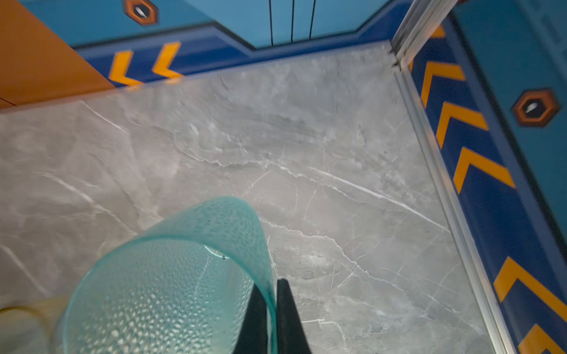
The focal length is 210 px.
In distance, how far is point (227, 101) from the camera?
1.236 ft

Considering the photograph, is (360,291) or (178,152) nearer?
(360,291)

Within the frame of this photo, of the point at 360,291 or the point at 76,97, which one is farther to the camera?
the point at 76,97

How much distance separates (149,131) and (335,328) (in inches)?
16.57

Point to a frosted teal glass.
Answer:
(166, 290)

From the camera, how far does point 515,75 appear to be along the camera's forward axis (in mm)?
274

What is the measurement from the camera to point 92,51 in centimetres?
32.6

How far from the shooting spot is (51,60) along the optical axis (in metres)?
0.325

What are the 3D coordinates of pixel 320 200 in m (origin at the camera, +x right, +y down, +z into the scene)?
(0.058, 0.035, 0.339)

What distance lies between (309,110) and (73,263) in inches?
17.57

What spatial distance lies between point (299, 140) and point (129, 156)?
0.297 meters

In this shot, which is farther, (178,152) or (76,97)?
(76,97)

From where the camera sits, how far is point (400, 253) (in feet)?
1.056

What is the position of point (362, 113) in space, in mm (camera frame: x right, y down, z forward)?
(140, -107, 373)

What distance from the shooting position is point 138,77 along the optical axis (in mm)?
392

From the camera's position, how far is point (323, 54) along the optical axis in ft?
1.312

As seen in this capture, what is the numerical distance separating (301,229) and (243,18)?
0.331m

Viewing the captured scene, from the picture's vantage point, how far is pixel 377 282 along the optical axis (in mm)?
313
